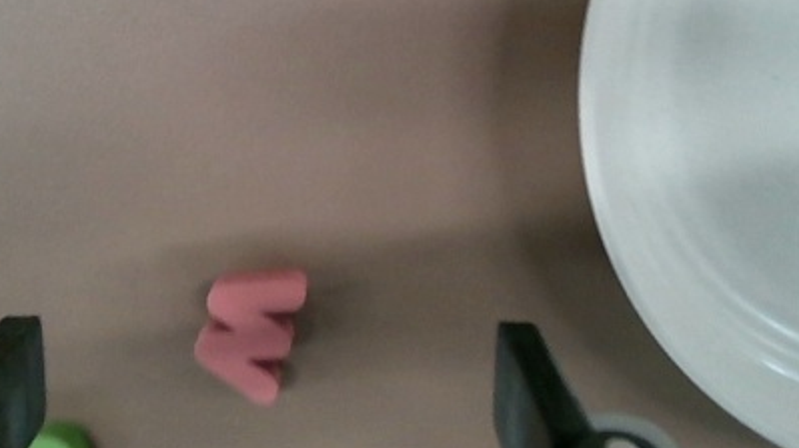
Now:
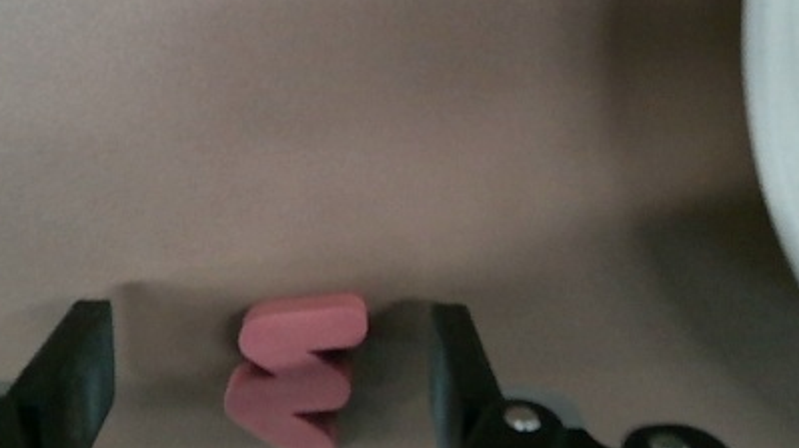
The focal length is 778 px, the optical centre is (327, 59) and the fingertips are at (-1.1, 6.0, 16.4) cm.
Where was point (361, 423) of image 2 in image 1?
[299, 368]
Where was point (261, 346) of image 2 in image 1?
[224, 308]
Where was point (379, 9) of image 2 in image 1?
[322, 53]
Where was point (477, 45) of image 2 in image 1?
[396, 82]
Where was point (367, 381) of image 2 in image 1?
[303, 335]
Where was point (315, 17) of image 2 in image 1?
[273, 56]
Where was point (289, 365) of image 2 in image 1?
[245, 322]
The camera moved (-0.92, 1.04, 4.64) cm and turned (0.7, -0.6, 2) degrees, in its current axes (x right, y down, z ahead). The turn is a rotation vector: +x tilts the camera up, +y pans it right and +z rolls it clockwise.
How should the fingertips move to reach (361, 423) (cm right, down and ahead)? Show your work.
Match in image 1: (299, 368)
Lens distortion: small
Without the rotation = (299, 368) rotated by (-0.7, 0.6, -2) degrees = (318, 380)
Disparity in x = 318 − 361 = -43 px
Pixels from centre = 318 − 327 = -9 px
Depth = (focal length × move right − pixels from centre × move ahead) ÷ disparity = (778 × (-0.92) − (-9) × 4.64) ÷ (-43) = (-715.76 − (-41.76)) ÷ (-43) = -674 ÷ (-43) = 15.7 cm
Right of the camera = (x − centre x) × depth ÷ focal length = (361 − 327) × 15.7 ÷ 778 = 0.7 cm
Down from the camera = (y − centre y) × depth ÷ focal length = (423 − 59) × 15.7 ÷ 778 = 7.3 cm
Offset = (right, down, depth) − fingertips = (0.7, 7.3, 15.7) − (-1.1, 6.0, 16.4) = (1.8, 1.3, -0.7) cm
Between the fingers? maybe
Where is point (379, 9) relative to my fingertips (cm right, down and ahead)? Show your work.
Match in image 1: (322, 53)
Lens distortion: small
Without the rotation = (322, 53) rotated by (-0.7, 0.6, -2) degrees = (330, 63)
Disparity in y = 63 − 9 = 54 px
Pixels from centre = 63 − 59 = 4 px
Depth = (focal length × move down − pixels from centre × move ahead) ÷ disparity = (778 × 1.04 − 4 × 4.64) ÷ 54 = (809.12 − 18.56) ÷ 54 = 790.56 ÷ 54 = 14.6 cm
Right of the camera = (x − centre x) × depth ÷ focal length = (379 − 327) × 14.6 ÷ 778 = 1.0 cm
Down from the camera = (y − centre y) × depth ÷ focal length = (9 − 59) × 14.6 ÷ 778 = -0.9 cm
Offset = (right, down, depth) − fingertips = (1.0, -0.9, 14.6) − (-1.1, 6.0, 16.4) = (2.1, -6.9, -1.8) cm
Between the fingers? no
